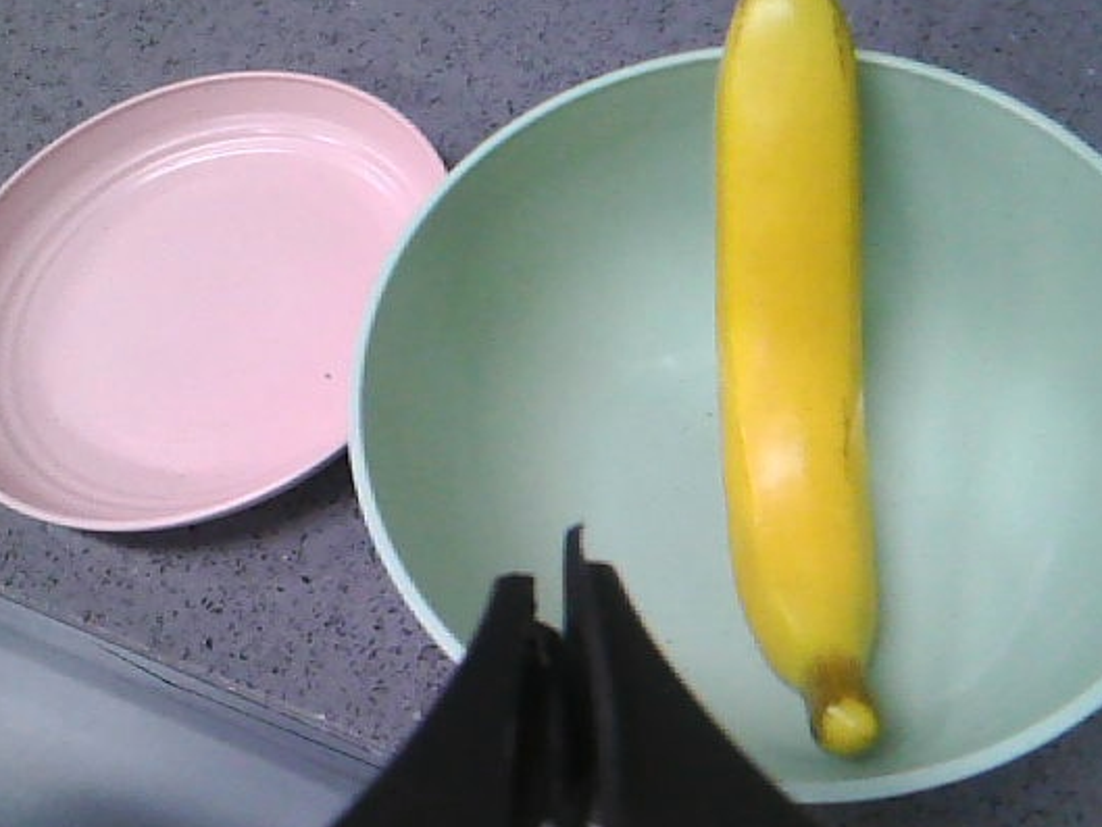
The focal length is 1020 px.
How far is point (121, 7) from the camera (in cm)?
49.3
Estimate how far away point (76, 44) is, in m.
0.484
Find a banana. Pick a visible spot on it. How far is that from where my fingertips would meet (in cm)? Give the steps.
Where the fingertips would meet: at (565, 651), depth ≈ 11.7 cm
Banana: at (788, 117), depth ≈ 25.9 cm
Ahead = object depth - fingertip depth = 25.9 - 11.7 = 14.2 cm
Right of the fingertips ≈ 6.0 cm
Down from the fingertips ≈ -9.5 cm
Straight-line distance = √(ahead² + right² + down²) = √(14.2² + 6.0² + (-9.5)²) = 18.1 cm
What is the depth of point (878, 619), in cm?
26.4
